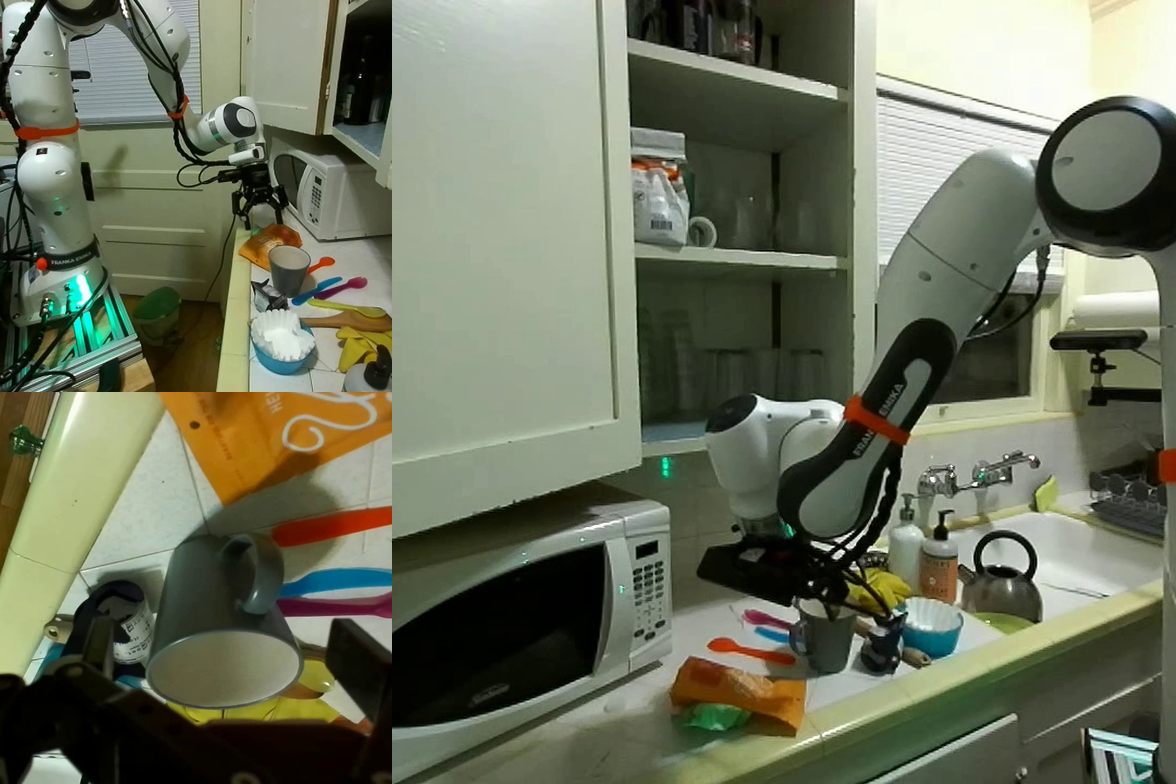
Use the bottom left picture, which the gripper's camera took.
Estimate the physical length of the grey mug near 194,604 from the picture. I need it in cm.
12.3 centimetres or so.
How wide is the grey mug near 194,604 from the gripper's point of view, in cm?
Just about 7.9 centimetres.
